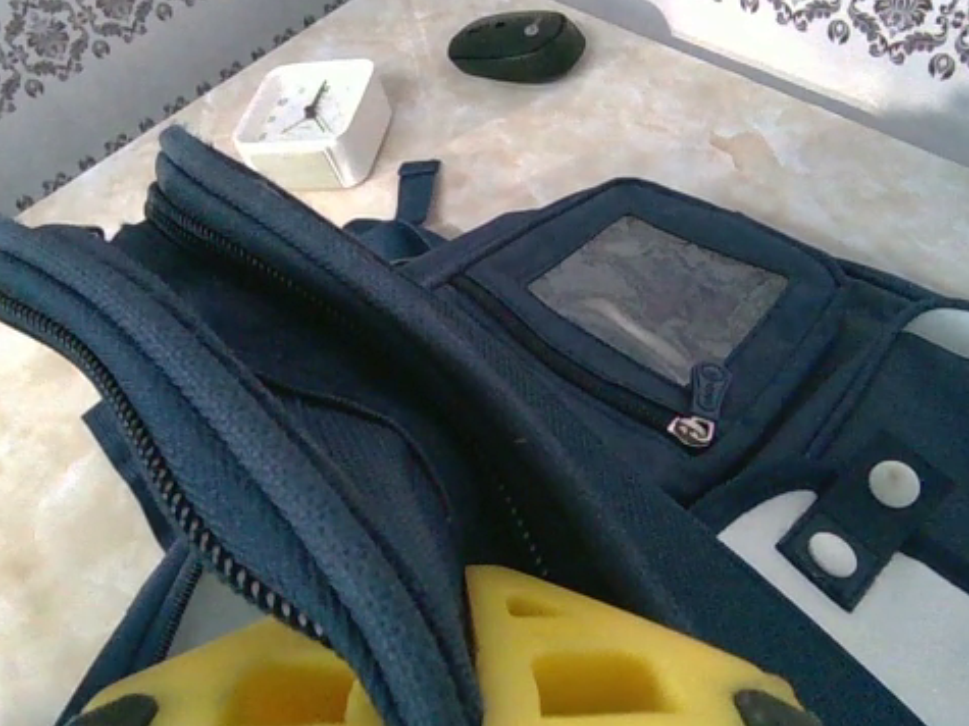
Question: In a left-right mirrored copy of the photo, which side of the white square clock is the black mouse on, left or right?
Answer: left

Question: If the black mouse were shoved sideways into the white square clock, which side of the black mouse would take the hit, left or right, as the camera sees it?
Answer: left

